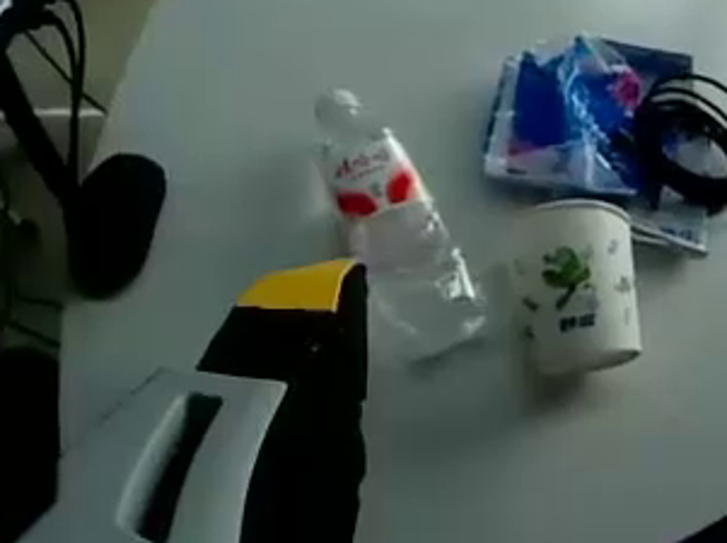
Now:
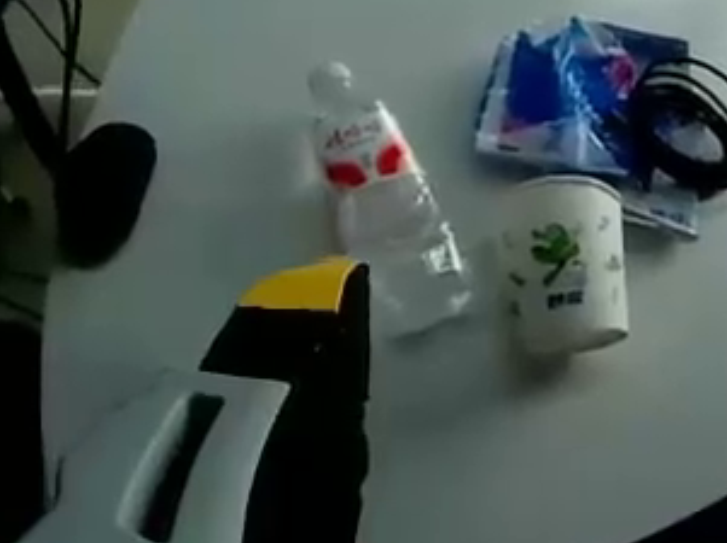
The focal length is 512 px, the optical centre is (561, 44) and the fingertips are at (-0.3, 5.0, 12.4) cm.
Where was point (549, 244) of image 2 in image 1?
[560, 269]
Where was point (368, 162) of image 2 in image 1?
[378, 192]
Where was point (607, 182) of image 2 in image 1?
[615, 203]
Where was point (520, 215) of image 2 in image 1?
[531, 241]
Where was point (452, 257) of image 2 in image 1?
[465, 282]
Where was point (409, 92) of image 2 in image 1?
[415, 116]
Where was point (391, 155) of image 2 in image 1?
[400, 183]
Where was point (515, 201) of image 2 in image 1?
[525, 226]
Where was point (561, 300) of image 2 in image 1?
[573, 323]
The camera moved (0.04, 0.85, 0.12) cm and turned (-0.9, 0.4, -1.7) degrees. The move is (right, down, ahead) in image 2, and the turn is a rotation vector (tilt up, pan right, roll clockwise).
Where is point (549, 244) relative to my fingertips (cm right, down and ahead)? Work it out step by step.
Match in image 1: (560, 269)
Lens distortion: too large to triangulate
Estimated depth ≈ 22.8 cm
Right of the camera ≈ -0.5 cm
Down from the camera ≈ 9.4 cm
From the fingertips = (right, down, depth) - fingertips = (-0.5, 9.4, 22.8) - (-0.3, 5.0, 12.4) = (-0.2, 4.4, 10.4) cm
Would closing now pinch that exact spot? no
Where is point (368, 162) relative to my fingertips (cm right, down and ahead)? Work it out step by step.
Match in image 1: (378, 192)
Lens distortion: too large to triangulate
Estimated depth ≈ 24.0 cm
Right of the camera ≈ -9.7 cm
Down from the camera ≈ 6.0 cm
From the fingertips = (right, down, depth) - fingertips = (-9.7, 6.0, 24.0) - (-0.3, 5.0, 12.4) = (-9.4, 1.0, 11.6) cm
Would closing now pinch that exact spot? no
